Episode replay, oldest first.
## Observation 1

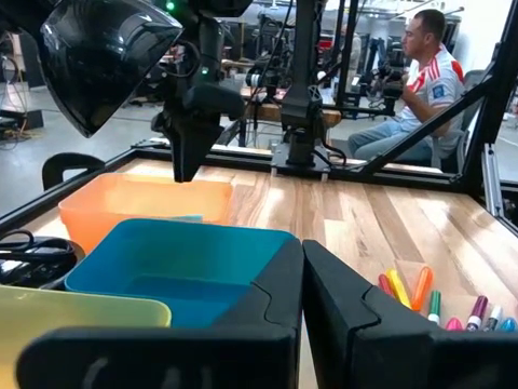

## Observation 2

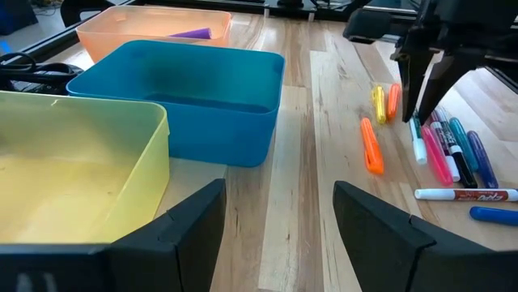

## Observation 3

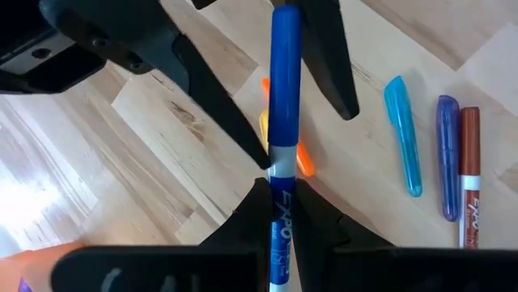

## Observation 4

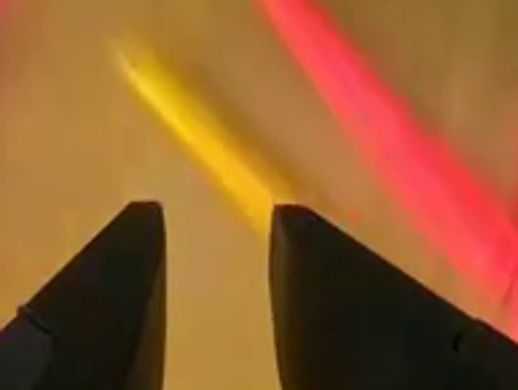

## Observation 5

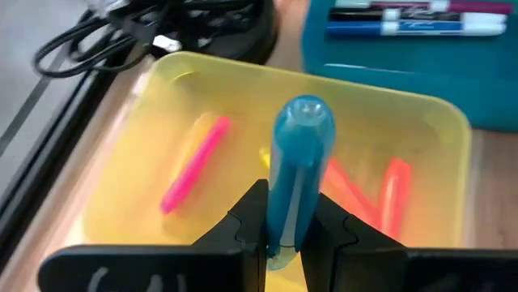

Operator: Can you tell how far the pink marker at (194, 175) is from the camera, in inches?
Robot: Approximately 8.2 inches
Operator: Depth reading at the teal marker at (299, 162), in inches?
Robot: Approximately 2.2 inches
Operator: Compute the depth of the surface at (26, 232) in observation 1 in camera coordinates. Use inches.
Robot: Approximately 14.5 inches
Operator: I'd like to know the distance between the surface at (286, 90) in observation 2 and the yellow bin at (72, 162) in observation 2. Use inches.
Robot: Approximately 10.7 inches
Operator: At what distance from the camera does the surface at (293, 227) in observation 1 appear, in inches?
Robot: Approximately 21.2 inches
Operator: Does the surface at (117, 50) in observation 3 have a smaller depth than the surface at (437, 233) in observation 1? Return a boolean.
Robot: True
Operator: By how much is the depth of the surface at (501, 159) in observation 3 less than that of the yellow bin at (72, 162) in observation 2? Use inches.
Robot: 2.9 inches
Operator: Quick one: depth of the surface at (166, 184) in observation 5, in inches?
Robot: Approximately 8.4 inches
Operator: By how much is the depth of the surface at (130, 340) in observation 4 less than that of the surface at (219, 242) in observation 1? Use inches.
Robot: 12.4 inches
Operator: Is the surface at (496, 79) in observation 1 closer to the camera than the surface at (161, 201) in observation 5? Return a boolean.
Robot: False
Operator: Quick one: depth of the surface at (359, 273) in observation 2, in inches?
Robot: Approximately 3.4 inches
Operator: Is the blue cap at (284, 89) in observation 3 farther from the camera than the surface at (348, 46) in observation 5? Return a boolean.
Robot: False
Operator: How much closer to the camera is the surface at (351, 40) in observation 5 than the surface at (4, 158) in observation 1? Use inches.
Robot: 123.4 inches
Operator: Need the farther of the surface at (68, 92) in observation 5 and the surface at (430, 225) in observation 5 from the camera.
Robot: The surface at (68, 92) in observation 5
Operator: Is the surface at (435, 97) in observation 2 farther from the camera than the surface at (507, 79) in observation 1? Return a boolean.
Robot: False
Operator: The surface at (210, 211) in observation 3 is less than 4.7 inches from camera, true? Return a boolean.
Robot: False
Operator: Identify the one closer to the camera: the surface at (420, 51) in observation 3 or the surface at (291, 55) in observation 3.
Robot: The surface at (291, 55) in observation 3
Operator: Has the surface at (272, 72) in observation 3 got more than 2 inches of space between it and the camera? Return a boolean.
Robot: True
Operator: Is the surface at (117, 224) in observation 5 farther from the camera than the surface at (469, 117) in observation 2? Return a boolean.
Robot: False
